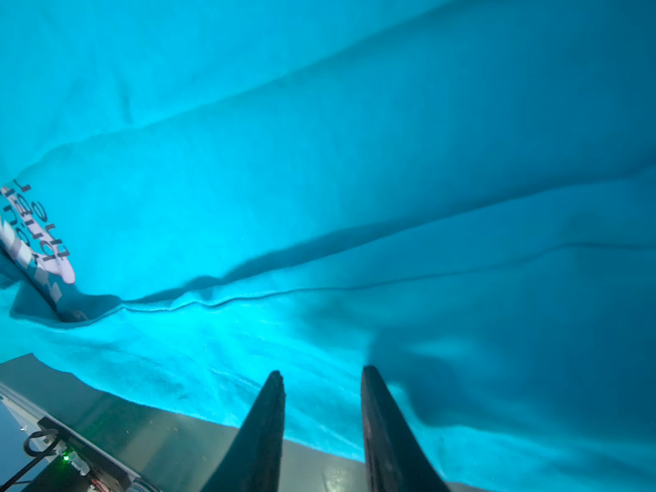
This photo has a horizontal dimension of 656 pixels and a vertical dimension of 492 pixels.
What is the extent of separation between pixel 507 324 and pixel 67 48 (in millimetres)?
156

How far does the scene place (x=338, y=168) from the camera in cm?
7.3

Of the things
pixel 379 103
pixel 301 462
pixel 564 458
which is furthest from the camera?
pixel 301 462

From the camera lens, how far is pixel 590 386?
74mm

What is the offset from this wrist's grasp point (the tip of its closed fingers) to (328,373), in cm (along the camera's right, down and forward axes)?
(0.5, 0.1, 1.4)

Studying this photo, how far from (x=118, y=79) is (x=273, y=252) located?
2.77 inches

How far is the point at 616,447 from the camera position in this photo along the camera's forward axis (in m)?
0.077

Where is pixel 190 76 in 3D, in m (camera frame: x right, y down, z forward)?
(-0.038, -0.044, 0.073)

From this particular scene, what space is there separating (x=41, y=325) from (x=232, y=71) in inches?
8.31

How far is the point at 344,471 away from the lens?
0.473 ft

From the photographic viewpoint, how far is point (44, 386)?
1.096ft

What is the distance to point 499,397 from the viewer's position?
0.279 feet

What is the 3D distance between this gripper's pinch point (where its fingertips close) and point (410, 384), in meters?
0.033

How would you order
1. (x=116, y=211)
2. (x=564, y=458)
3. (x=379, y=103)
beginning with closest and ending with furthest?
(x=379, y=103)
(x=564, y=458)
(x=116, y=211)

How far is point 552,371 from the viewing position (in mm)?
77

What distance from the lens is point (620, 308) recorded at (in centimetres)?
6.5

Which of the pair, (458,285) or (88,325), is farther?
(88,325)

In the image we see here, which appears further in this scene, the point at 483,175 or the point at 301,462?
the point at 301,462

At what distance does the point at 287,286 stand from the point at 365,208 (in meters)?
0.040

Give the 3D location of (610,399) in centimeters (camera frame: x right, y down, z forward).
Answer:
(7.0, 3.5, 7.3)

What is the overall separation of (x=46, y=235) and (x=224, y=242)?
0.474 ft

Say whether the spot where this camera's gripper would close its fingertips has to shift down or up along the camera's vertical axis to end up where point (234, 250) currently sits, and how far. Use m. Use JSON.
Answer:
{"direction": "up", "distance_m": 0.044}

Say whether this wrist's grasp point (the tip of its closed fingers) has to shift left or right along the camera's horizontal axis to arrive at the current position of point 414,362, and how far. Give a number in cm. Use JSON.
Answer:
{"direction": "right", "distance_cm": 3.3}

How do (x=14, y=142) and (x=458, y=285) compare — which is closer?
(x=458, y=285)

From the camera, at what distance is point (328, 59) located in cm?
6.1

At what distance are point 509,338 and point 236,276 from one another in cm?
9.0

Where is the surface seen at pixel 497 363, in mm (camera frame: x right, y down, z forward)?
(48, 31, 82)
